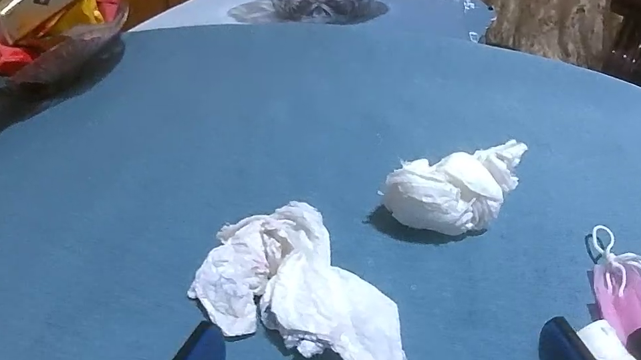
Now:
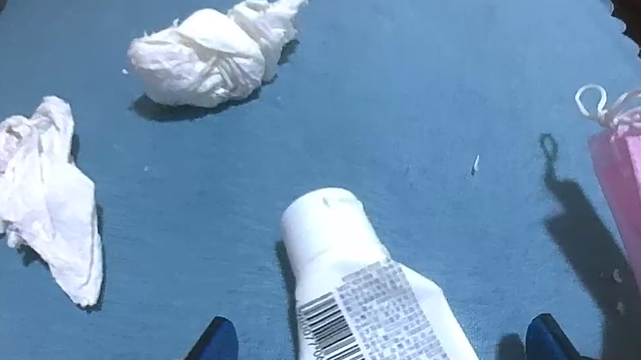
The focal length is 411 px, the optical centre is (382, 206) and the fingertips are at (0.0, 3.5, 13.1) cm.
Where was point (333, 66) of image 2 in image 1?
[533, 204]
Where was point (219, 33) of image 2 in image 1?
[478, 178]
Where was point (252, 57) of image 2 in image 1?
[498, 200]
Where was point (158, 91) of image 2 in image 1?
[415, 216]
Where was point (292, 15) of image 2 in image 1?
[516, 163]
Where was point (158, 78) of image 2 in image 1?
[426, 209]
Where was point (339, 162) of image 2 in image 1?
[564, 291]
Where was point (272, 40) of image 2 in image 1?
[509, 186]
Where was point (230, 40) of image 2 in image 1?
[487, 185]
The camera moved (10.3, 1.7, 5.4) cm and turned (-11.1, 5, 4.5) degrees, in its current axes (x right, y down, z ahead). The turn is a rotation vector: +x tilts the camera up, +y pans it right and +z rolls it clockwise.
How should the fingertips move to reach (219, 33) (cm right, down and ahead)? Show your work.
Match in image 1: (478, 178)
Lens distortion: too large to triangulate
Estimated depth ≈ 16.4 cm
Right of the camera ≈ -7.4 cm
Down from the camera ≈ -7.9 cm
From the fingertips = (right, down, depth) - fingertips = (-7.4, -7.9, 16.4) - (0.0, 3.5, 13.1) = (-7.4, -11.4, 3.3) cm
Between the fingers? no
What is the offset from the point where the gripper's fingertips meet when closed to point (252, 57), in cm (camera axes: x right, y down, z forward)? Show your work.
Match in image 1: (498, 200)
Lens distortion: noticeable, but triangulation still works here
With the camera's turn undone = (498, 200) rotated by (11.1, -5, -4.5) degrees = (458, 112)
Parallax in x = 458 - 252 = 206 px
Pixels from centre = 458 - 382 = 76 px
Depth = (focal length · move right - pixels from centre · move ahead) / parallax = (411 · 10.3 - 76 · 5.4) / 206 = (4233.3 - 410.4) / 206 = 3822.9 / 206 = 18.6 cm
Right of the camera ≈ -6.4 cm
Down from the camera ≈ -7.4 cm
From the fingertips = (right, down, depth) - fingertips = (-6.4, -7.4, 18.6) - (0.0, 3.5, 13.1) = (-6.4, -10.9, 5.5) cm
Between the fingers? no
